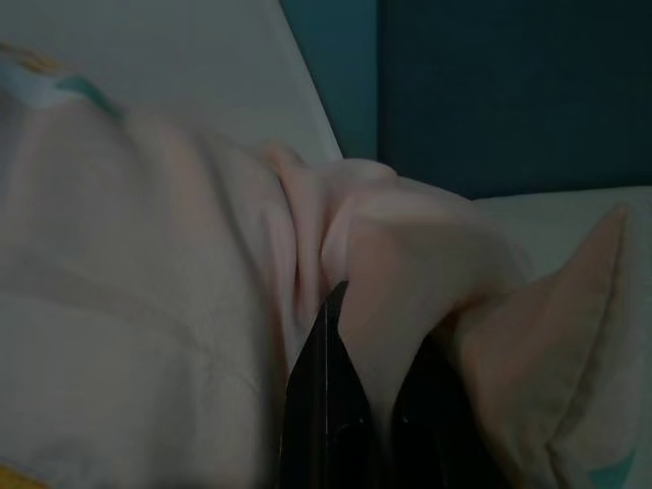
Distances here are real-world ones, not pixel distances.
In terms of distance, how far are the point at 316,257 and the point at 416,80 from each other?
348 millimetres

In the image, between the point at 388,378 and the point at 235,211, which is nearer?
the point at 388,378

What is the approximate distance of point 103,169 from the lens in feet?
0.34

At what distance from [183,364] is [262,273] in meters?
0.03

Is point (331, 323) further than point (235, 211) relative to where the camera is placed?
No

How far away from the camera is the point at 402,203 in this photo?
4.08 inches

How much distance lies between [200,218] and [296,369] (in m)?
0.05

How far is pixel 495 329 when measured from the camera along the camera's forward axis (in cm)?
6.6

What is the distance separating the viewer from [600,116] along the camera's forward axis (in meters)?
0.42

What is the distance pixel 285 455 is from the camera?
0.07 meters

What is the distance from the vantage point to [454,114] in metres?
0.43

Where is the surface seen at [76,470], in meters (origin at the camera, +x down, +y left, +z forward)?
(0.038, 0.041, 0.067)

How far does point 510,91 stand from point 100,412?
43.6cm

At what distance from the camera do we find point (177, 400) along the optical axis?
7.5 centimetres

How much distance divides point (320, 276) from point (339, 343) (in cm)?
3.6

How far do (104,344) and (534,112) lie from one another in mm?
454

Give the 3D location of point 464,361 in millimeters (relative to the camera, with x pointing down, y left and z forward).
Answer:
(20, -22, 67)

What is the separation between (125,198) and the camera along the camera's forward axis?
10.4 centimetres

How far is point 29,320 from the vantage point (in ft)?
0.25

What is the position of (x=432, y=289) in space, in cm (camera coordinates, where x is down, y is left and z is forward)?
(0.9, -1.9, 7.3)
